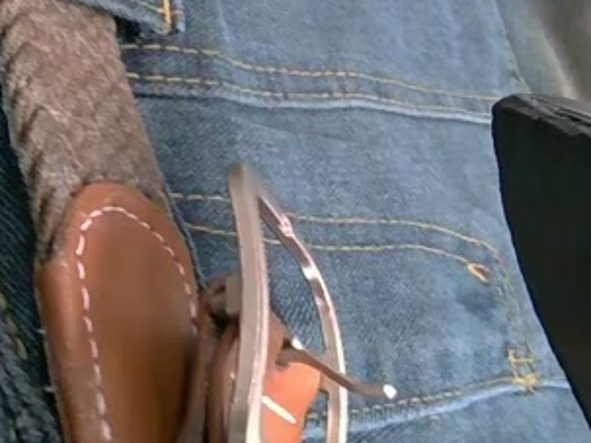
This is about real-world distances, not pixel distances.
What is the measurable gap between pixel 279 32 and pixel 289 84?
0.014m

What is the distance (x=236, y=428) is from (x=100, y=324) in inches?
0.81

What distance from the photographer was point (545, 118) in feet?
0.303

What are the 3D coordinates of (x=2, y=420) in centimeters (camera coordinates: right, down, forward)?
(-3.6, 2.4, 9.3)

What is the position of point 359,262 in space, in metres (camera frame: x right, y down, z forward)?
(0.014, 0.008, 0.175)

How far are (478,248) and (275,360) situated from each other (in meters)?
0.131

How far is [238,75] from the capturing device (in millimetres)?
161

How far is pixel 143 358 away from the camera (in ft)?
0.317

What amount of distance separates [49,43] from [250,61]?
2.61 inches

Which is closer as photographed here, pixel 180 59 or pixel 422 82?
pixel 180 59

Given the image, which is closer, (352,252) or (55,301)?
(55,301)

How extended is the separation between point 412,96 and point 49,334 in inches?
6.05

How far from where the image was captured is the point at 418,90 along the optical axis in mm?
226

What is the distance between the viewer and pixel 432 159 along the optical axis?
21.8 centimetres

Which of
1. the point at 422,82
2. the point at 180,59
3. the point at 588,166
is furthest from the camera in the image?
the point at 422,82

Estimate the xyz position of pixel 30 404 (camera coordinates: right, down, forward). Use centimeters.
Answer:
(-3.3, 2.2, 9.4)

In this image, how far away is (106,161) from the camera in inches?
4.18

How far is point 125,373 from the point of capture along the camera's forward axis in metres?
0.094

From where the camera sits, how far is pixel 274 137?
165 millimetres

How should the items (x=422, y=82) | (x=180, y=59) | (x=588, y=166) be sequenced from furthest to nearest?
1. (x=422, y=82)
2. (x=180, y=59)
3. (x=588, y=166)

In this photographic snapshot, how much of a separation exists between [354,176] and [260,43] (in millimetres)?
39

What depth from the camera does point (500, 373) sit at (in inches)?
8.08

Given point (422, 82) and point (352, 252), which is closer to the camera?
point (352, 252)
